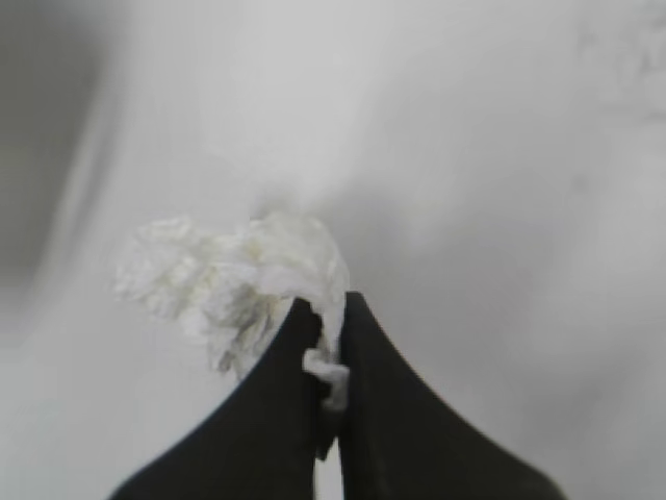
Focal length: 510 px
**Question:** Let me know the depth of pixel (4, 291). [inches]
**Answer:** about 7.8 in

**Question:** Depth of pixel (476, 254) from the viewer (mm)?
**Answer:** about 170 mm

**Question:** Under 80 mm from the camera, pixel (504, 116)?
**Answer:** no

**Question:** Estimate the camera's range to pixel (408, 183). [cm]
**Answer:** about 16.4 cm

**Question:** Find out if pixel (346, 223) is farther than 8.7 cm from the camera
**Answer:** yes

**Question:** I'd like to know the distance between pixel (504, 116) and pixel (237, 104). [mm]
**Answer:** about 82 mm

